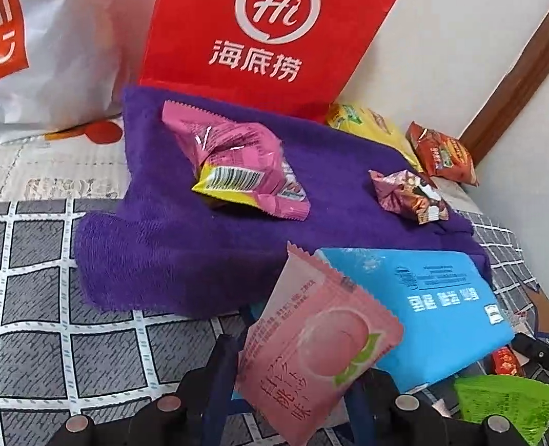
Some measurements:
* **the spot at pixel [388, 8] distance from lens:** 272 mm
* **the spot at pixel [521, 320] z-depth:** 293 mm
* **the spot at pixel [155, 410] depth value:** 66 mm
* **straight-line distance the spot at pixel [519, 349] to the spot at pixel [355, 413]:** 270 mm
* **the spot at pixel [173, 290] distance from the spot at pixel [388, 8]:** 346 mm
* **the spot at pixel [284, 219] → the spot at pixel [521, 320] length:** 329 mm
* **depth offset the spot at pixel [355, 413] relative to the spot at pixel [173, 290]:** -72 mm
